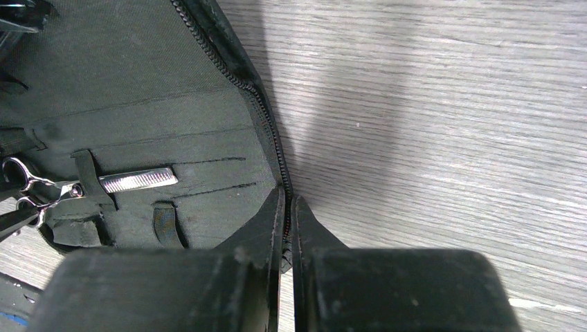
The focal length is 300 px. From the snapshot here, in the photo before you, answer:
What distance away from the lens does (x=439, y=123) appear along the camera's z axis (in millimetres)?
117

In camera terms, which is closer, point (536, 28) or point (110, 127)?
point (536, 28)

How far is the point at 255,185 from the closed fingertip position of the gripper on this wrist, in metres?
0.02

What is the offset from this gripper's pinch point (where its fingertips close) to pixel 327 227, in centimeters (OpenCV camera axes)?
(2.0, 1.4, 0.3)

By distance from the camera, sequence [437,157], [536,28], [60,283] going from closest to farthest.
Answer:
[60,283] < [536,28] < [437,157]

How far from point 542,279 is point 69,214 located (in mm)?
275

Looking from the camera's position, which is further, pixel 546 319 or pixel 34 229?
pixel 34 229

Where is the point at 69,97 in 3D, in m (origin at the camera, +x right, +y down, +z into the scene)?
(-0.126, -0.039, 0.166)

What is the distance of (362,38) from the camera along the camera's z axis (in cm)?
11.4

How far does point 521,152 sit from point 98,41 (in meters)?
0.19

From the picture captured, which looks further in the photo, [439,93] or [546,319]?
[546,319]

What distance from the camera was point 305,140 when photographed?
0.453ft

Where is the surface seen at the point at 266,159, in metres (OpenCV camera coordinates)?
(-0.014, -0.004, 0.146)

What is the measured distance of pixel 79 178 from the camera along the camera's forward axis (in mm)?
186

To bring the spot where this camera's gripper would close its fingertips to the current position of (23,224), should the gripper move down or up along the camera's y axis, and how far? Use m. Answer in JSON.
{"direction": "down", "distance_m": 0.020}

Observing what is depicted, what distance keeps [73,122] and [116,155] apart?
0.107 feet

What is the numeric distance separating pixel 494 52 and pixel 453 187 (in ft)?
0.18

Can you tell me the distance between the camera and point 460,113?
0.372 ft

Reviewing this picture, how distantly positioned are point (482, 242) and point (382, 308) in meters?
0.12

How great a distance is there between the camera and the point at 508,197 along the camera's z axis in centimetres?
11.9

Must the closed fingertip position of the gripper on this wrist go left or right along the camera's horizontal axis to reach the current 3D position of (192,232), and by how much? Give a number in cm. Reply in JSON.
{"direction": "left", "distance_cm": 5.9}

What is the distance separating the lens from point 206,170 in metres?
0.16

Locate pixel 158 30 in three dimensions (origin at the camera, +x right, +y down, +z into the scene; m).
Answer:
(-0.063, -0.063, 0.136)

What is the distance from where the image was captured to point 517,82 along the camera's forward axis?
10.4 cm

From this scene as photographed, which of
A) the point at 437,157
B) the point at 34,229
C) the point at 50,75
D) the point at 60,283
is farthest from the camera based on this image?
the point at 34,229

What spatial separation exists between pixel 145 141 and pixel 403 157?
0.13m

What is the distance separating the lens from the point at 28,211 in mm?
193
